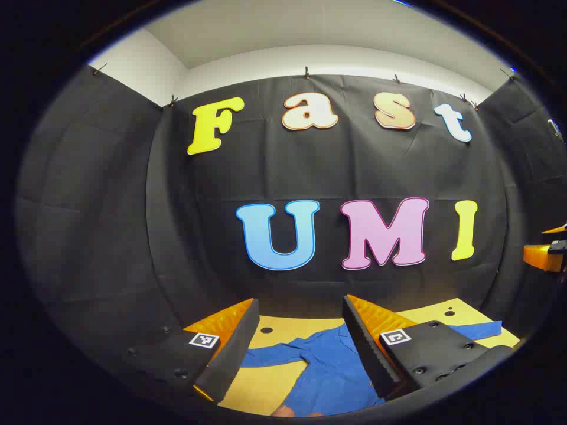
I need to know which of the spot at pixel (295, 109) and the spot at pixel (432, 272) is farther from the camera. My answer is the spot at pixel (295, 109).
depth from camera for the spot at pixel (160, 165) I'd say 0.819 m.
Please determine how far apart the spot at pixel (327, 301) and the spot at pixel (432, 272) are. Estimated: 0.471 m.
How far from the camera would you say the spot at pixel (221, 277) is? Somewhere near 0.853 m.
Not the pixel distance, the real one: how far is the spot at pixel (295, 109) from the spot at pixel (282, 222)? approx 0.562 m
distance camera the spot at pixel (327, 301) That's 0.725 m.
